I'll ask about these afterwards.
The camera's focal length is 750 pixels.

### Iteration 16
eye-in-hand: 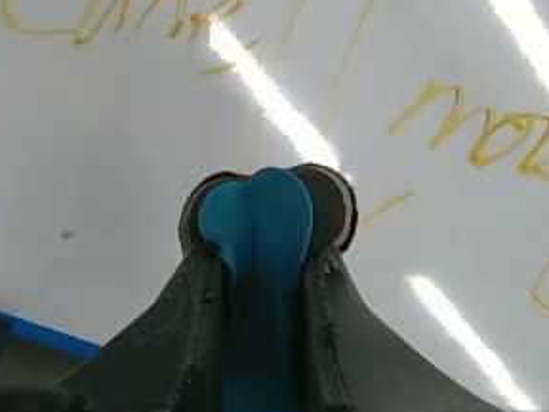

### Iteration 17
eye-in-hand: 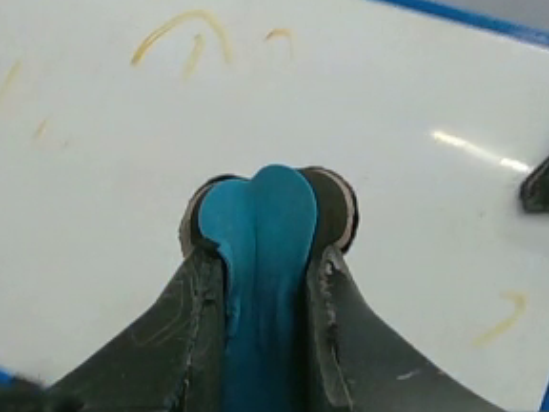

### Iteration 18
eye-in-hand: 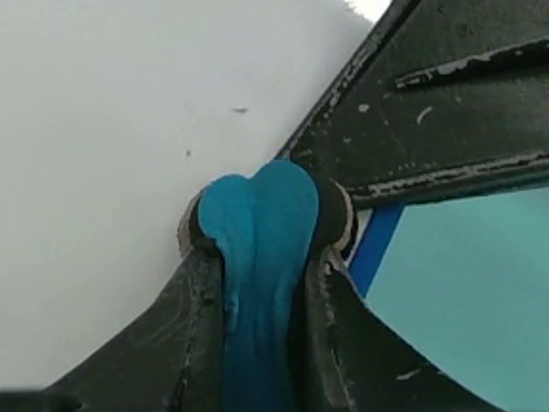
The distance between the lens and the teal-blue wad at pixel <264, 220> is 5 inches.
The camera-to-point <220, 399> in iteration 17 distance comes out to 4 inches.
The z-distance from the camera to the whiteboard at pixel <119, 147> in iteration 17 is 13 inches.
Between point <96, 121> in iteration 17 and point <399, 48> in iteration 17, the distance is 5 inches.
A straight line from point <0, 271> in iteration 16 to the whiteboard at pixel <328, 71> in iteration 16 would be 5 inches long.
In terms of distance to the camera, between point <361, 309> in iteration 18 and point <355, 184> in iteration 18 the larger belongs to point <355, 184> in iteration 18.
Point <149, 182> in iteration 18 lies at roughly 7 inches from the camera.
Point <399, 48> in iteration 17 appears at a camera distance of 12 inches.
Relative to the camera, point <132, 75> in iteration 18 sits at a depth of 7 inches.
